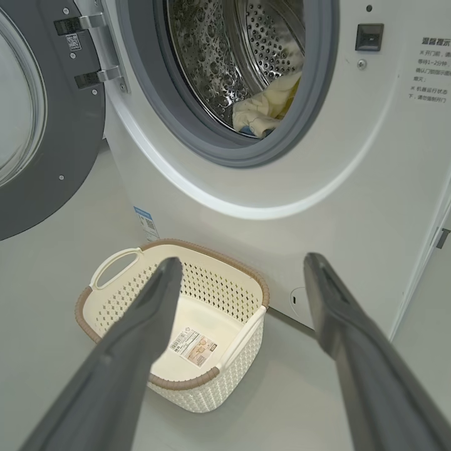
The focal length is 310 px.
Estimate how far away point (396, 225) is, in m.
0.33
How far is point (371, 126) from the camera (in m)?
0.30
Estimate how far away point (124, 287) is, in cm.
56.6
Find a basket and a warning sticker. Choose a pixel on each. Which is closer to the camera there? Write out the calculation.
Basket: at (198, 383), depth ~ 35.1 cm
Warning sticker: at (193, 345), depth ~ 55.5 cm
Depths: 35.1 < 55.5
Closer: basket
